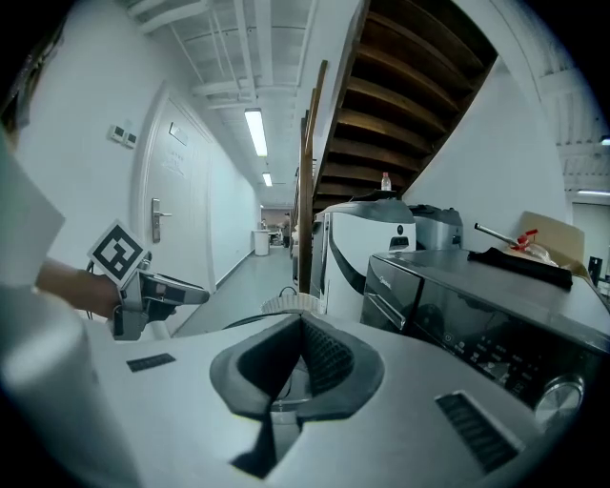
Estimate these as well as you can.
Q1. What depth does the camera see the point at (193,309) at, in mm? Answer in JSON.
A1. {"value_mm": 1312}

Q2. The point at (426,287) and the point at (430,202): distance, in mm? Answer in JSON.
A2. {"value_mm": 1726}

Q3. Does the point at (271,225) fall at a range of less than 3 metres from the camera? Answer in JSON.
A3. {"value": false}

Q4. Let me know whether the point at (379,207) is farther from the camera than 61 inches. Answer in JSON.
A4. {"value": false}

